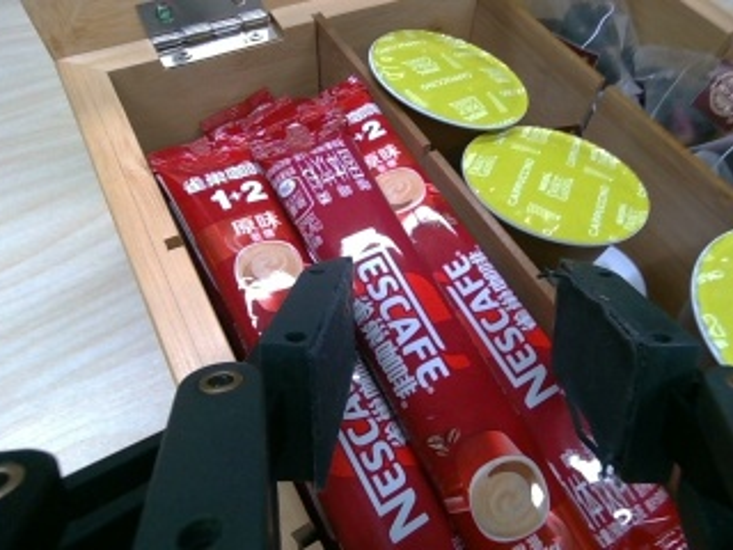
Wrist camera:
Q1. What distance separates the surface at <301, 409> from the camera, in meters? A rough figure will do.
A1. 0.07 m

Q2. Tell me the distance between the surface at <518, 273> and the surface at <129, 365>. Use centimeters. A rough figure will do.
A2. 14 cm

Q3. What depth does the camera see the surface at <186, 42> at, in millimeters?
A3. 163 mm

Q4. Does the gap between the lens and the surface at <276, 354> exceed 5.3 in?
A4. no

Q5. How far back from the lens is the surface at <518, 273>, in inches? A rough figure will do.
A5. 5 in

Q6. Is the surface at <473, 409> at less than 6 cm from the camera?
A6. no

